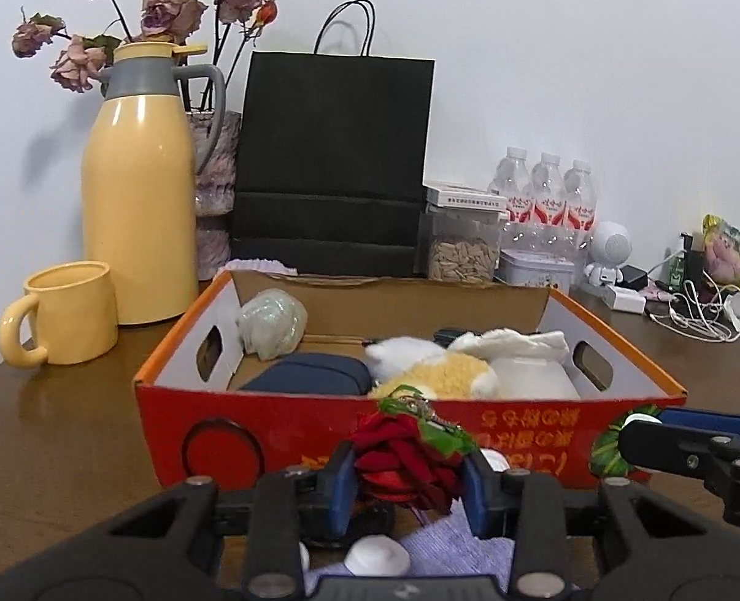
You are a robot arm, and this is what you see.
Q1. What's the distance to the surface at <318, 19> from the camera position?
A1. 24.3 in

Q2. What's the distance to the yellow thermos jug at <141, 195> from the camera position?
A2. 16.7 in

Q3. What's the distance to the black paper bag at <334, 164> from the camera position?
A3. 23.2 in

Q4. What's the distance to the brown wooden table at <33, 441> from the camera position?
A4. 10.0 in

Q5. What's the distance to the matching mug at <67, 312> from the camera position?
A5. 13.7 in

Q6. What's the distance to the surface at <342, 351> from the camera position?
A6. 16.8 in

